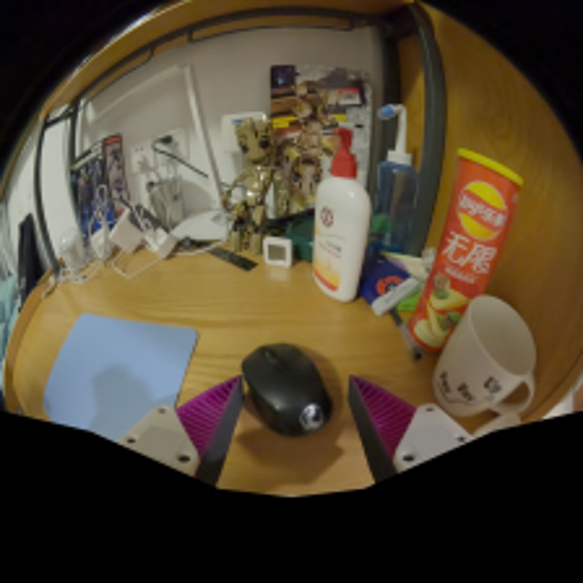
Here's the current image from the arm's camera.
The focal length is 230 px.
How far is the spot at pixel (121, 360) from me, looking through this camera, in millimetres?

206 mm

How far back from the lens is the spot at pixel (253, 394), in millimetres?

170 mm

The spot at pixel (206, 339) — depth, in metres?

0.242 m

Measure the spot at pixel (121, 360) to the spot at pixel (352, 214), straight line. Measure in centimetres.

31.2 cm

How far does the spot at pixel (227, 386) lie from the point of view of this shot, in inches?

5.5 in

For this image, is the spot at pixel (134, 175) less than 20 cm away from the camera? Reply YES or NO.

NO

